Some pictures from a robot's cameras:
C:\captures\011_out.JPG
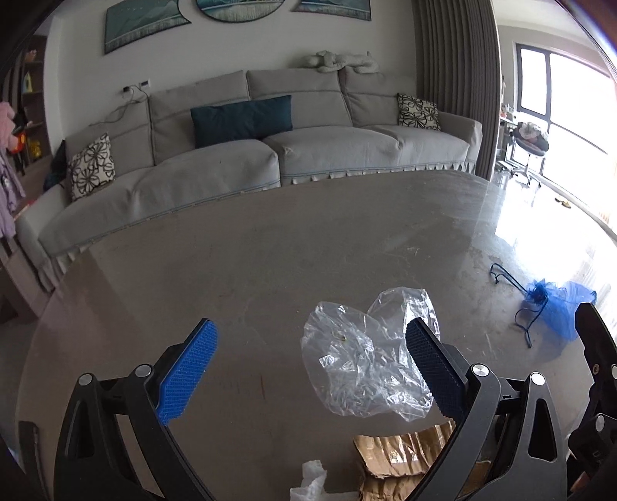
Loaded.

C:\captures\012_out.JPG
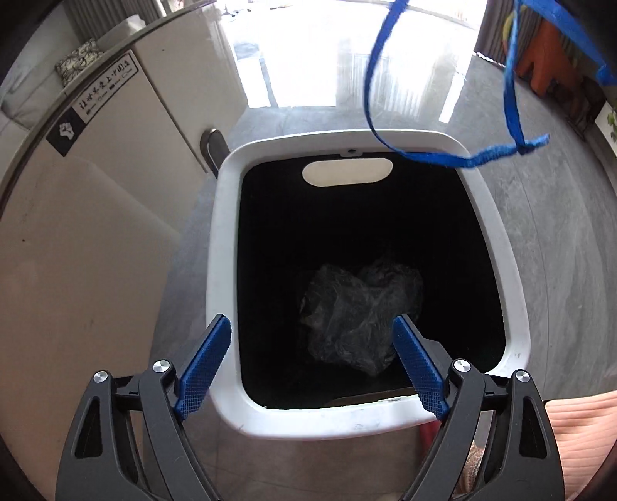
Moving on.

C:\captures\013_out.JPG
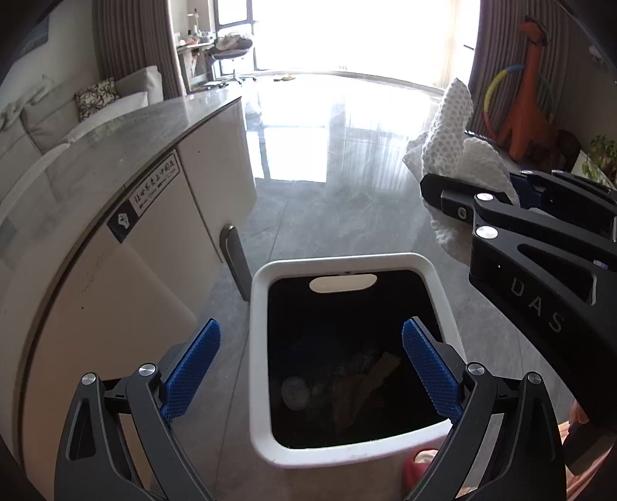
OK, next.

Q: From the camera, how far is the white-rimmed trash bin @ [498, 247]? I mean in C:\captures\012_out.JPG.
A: 11.6 cm
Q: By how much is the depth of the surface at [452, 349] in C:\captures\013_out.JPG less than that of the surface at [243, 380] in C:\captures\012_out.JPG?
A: 4.6 cm
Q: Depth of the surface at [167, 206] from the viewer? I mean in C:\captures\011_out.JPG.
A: 91.2 cm
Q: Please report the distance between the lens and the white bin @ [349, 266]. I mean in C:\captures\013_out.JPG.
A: 24.5 cm
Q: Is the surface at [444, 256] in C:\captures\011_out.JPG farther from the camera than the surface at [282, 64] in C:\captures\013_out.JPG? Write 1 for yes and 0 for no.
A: 0
